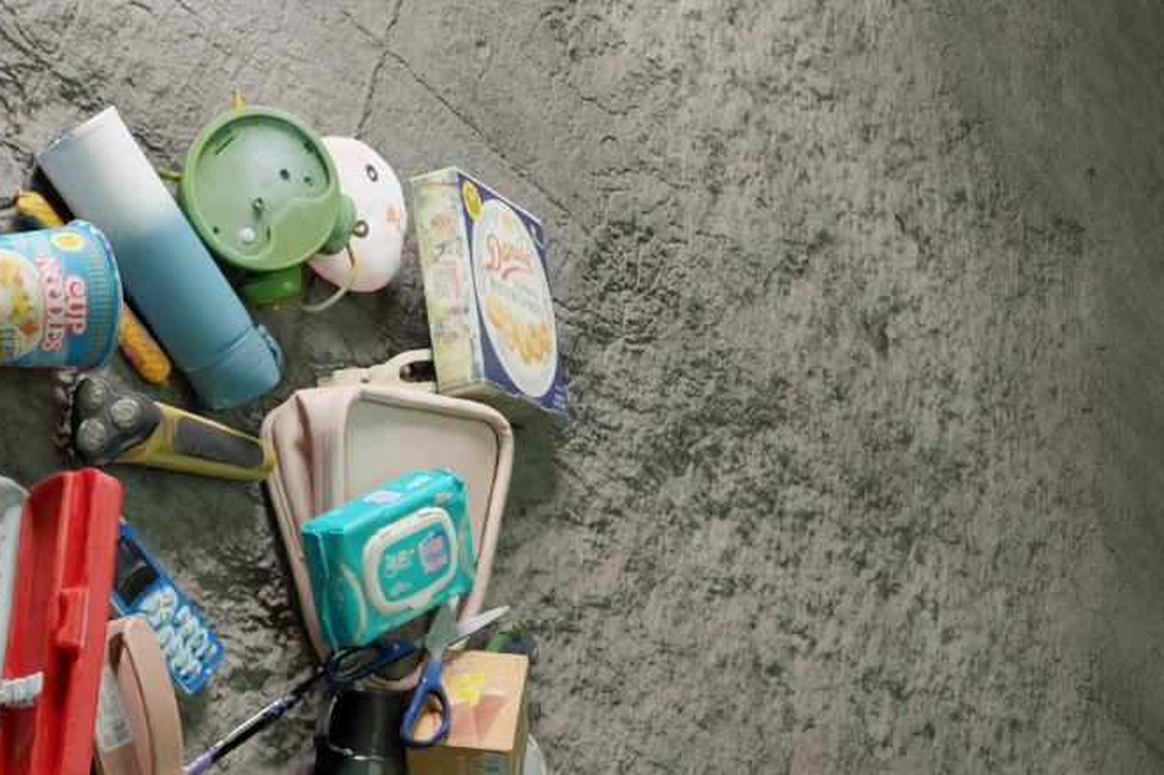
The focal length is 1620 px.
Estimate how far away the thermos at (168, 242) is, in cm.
111.2
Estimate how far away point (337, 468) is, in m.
1.16
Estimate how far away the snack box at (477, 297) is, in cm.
133.3
